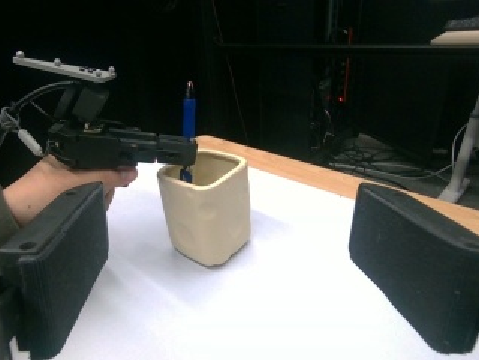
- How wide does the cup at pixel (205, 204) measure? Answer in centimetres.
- roughly 9.6 centimetres
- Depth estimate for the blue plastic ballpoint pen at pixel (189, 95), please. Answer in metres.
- roughly 0.318 metres
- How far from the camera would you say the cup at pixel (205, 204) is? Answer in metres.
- roughly 0.324 metres
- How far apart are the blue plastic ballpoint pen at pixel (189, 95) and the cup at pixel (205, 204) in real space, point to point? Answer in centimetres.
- roughly 10.8 centimetres
